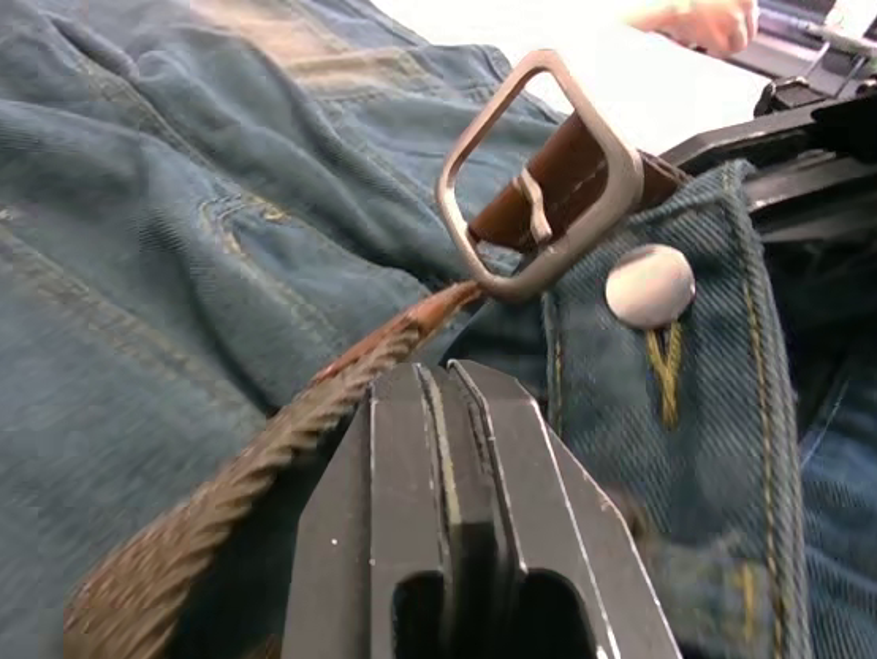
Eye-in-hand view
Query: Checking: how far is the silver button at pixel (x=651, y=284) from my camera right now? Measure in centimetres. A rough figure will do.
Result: About 11 cm
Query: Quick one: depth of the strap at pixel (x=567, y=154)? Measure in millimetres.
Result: About 107 mm
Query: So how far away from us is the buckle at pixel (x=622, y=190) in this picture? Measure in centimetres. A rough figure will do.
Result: About 10 cm
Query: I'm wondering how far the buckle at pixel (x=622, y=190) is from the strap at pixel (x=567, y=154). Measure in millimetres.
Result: About 13 mm
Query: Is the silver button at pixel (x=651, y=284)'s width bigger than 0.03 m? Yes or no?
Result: No
